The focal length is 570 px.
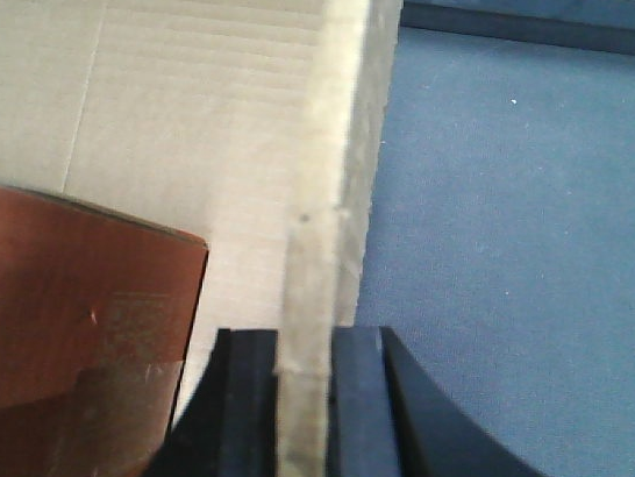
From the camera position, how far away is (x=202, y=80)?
293 millimetres

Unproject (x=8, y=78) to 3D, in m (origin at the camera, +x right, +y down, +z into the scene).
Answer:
(-0.165, -0.086, 0.304)

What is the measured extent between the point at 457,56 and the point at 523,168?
0.204m

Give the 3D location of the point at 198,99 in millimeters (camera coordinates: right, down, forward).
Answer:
(-61, -71, 292)

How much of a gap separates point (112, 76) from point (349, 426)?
0.871 feet

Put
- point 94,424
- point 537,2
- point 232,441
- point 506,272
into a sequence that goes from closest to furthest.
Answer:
point 232,441
point 94,424
point 506,272
point 537,2

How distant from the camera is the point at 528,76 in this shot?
73.1 cm

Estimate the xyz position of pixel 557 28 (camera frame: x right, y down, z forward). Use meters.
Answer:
(0.295, -0.259, 0.712)

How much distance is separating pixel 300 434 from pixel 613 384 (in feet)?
1.584

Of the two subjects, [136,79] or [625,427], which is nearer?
[136,79]

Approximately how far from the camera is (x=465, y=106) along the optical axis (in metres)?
0.703

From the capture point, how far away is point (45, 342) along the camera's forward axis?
16.7cm

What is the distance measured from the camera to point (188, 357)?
27.0cm

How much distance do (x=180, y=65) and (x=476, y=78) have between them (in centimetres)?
52.6

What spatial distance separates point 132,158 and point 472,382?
344 mm

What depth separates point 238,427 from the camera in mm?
86

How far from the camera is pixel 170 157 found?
0.947 ft

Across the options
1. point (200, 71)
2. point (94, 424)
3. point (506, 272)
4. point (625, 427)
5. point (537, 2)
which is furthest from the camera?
point (537, 2)

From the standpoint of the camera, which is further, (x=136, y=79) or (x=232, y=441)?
(x=136, y=79)

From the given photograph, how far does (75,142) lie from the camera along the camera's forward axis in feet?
0.967

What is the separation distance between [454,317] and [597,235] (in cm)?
17.9

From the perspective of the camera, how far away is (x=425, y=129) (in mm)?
680

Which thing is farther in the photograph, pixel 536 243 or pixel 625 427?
pixel 536 243
